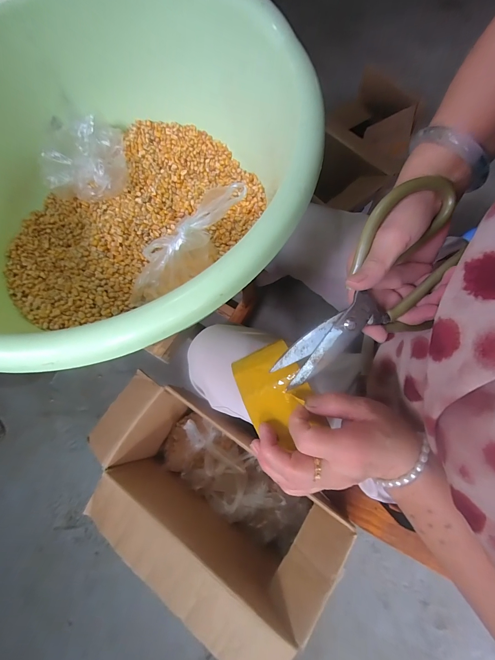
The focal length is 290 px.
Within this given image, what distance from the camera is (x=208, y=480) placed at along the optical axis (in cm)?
63.9

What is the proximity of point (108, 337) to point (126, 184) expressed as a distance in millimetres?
421

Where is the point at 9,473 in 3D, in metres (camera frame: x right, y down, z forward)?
(-0.640, 0.385, 0.767)

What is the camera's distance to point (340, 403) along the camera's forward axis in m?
0.238

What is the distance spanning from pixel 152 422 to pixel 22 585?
0.552 meters

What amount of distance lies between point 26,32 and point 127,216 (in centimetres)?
32.9

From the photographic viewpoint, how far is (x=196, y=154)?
1.858 feet

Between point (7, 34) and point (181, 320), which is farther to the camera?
point (7, 34)

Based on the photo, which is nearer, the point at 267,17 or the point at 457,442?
the point at 457,442

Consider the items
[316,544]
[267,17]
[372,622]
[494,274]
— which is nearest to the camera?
[494,274]

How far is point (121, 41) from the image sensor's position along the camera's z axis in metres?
0.489

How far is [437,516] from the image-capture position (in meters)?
0.233

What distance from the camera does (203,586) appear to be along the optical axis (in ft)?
1.369

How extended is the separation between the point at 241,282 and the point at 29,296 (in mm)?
382

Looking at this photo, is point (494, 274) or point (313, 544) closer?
point (494, 274)

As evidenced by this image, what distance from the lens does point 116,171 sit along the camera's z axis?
52.9 centimetres

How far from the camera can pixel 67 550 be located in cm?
70.7

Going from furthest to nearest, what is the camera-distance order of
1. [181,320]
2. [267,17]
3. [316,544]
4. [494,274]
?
[316,544] > [267,17] > [181,320] > [494,274]

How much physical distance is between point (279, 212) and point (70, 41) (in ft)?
1.787

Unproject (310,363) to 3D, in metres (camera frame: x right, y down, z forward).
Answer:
(0.056, 0.029, 0.252)

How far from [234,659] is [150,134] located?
88.4cm

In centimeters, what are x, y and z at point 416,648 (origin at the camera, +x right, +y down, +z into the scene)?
(37.5, 70.6, 63.3)

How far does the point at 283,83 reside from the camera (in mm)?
391
